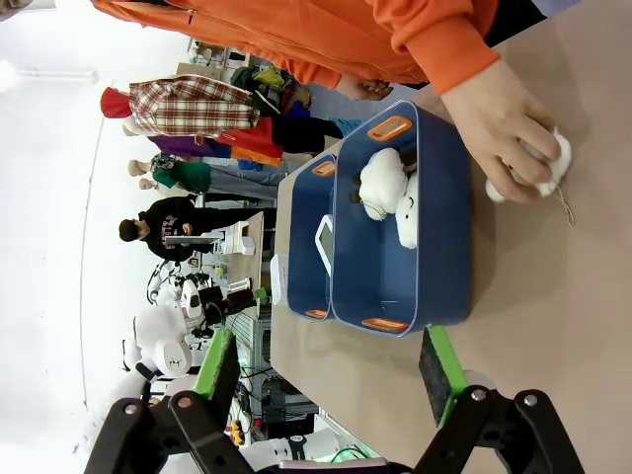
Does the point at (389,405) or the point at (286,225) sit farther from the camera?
point at (286,225)
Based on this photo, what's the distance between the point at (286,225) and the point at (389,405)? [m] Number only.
0.64
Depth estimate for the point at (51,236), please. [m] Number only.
3.96
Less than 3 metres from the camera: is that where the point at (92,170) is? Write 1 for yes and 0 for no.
0
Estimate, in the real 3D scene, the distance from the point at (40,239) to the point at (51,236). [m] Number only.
0.17
